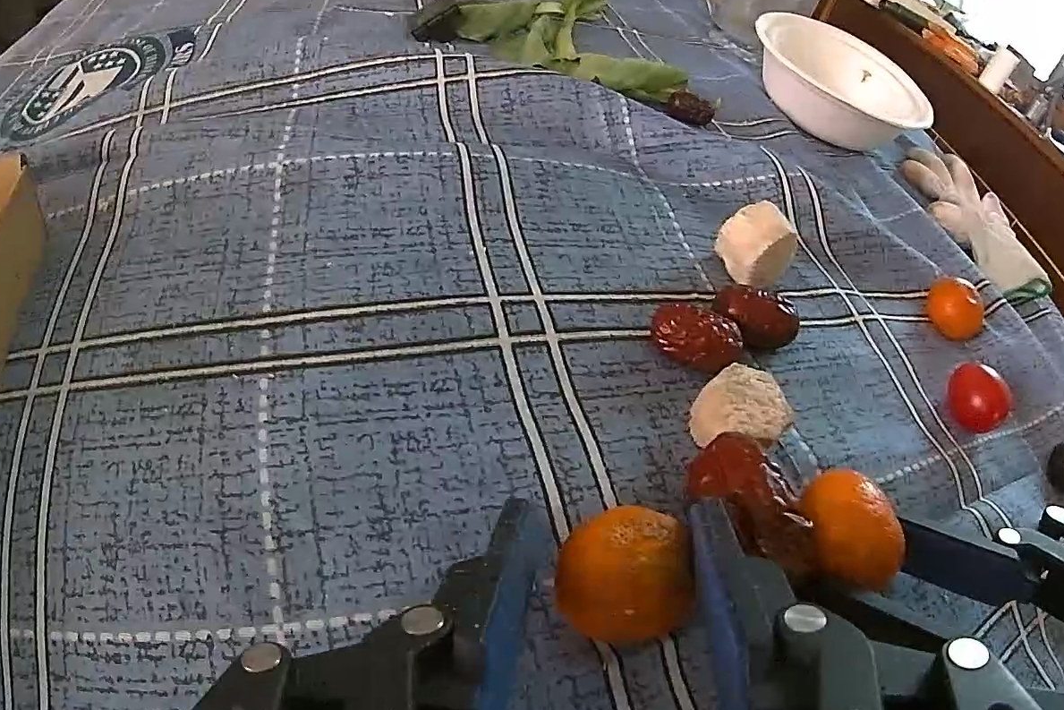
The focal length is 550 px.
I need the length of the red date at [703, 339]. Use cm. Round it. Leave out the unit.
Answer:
3
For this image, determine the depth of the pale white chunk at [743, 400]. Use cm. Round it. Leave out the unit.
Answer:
15
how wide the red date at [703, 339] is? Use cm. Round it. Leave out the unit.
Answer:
2
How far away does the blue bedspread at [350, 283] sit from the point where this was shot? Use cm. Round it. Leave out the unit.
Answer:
15
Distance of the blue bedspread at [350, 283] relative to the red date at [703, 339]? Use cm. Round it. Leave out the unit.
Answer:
11
